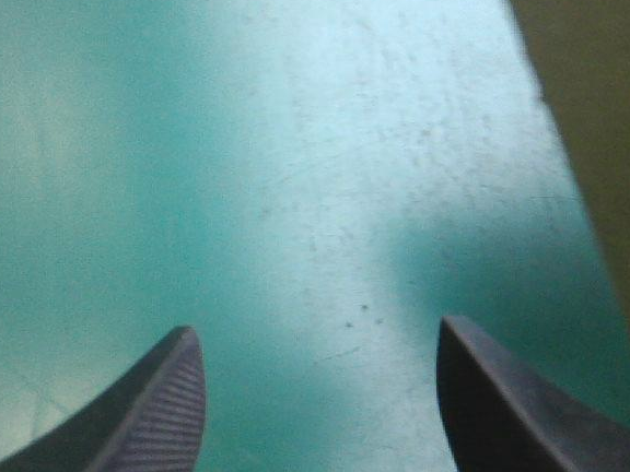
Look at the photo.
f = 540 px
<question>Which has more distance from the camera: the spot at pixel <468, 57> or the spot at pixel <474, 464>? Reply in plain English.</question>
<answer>I'd go with the spot at pixel <468, 57>.</answer>
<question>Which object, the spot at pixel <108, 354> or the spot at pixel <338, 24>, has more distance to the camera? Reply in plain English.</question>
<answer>It's the spot at pixel <338, 24>.</answer>
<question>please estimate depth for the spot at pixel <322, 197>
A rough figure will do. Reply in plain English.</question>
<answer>About 32 cm from the camera.</answer>
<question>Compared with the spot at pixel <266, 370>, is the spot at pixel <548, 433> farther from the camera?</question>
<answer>No.</answer>
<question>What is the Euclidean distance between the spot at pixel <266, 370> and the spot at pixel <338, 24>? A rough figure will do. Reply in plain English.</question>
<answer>Close to 22 cm.</answer>
